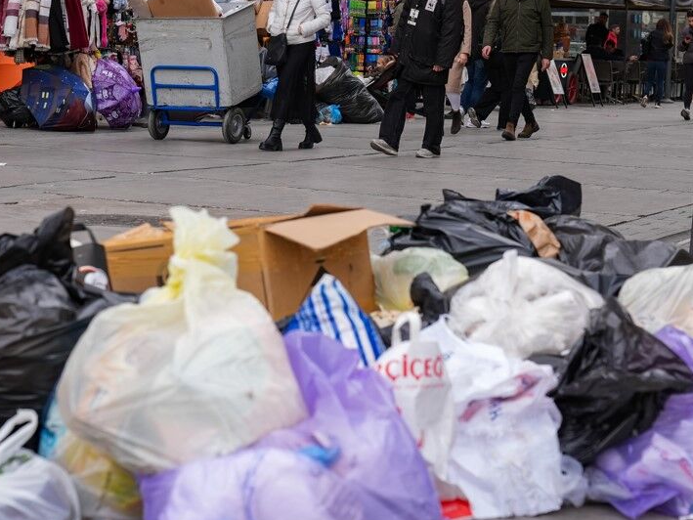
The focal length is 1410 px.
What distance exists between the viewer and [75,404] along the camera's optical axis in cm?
307

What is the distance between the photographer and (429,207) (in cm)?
531

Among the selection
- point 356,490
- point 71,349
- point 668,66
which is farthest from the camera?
point 668,66

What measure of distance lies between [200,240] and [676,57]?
107 ft

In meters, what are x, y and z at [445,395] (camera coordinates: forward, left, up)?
(3.38, -0.24, -0.32)

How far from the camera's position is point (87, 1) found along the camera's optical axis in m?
14.4

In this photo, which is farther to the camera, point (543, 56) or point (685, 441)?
point (543, 56)

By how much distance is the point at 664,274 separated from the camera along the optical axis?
4.38m

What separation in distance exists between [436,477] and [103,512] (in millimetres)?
787

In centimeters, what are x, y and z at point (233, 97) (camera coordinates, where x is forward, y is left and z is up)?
(1298, 105, 151)

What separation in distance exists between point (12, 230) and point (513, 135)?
872cm

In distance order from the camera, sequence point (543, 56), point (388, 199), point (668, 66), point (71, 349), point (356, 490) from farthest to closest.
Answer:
point (668, 66) → point (543, 56) → point (388, 199) → point (71, 349) → point (356, 490)

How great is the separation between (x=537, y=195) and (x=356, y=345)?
2209mm

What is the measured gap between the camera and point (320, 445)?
3.00 meters

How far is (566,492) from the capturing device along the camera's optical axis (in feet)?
11.9

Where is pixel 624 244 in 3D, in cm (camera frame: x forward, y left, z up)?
(505, -100, 5)

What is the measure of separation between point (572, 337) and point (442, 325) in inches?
14.9

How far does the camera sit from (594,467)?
373cm

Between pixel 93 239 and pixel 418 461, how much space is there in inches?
64.1

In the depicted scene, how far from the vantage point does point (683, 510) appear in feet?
11.8

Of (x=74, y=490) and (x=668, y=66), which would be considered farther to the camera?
(x=668, y=66)

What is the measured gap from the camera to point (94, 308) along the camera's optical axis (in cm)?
355

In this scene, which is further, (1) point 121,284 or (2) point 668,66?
(2) point 668,66
